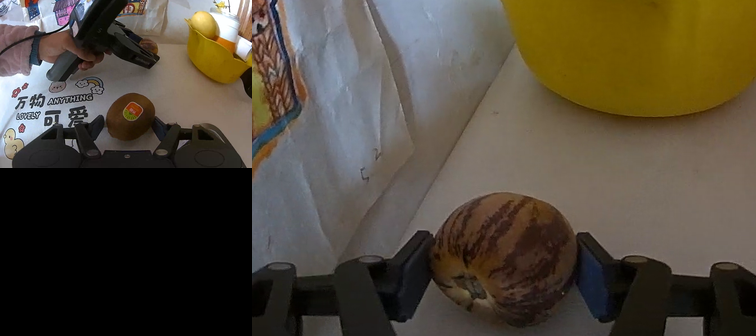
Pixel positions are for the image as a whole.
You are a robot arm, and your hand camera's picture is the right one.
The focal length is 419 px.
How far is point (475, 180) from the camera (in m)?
0.216
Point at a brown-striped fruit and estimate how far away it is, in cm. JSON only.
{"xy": [505, 252], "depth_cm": 12.4}
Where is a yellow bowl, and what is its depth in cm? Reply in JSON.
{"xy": [645, 43], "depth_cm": 17.7}
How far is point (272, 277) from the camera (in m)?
0.086
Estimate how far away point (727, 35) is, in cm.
16.8
